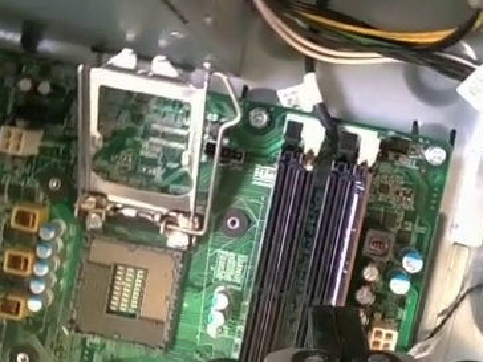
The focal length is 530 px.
width across the square processor socket at <128, 293>: 4 cm
measured depth of the square processor socket at <128, 293>: 21 cm
camera-to-green motherboard distance: 21 cm
